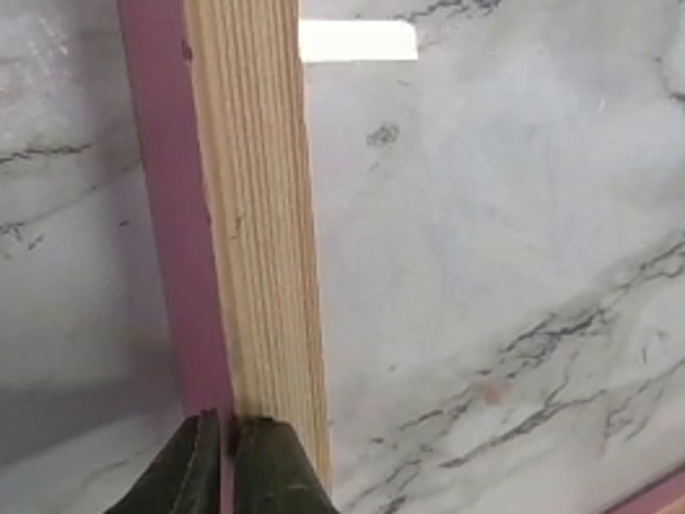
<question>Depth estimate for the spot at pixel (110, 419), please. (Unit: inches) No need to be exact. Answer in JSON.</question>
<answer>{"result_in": 6}</answer>
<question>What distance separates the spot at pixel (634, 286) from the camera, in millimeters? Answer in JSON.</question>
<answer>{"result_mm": 224}</answer>
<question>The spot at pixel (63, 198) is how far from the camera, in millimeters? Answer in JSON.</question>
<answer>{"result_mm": 137}</answer>
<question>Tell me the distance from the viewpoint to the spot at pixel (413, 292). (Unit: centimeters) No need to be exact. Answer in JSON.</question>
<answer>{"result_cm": 18}</answer>
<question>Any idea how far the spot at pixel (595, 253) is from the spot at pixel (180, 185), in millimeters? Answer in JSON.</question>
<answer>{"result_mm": 108}</answer>
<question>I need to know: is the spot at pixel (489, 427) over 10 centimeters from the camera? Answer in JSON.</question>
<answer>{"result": true}</answer>
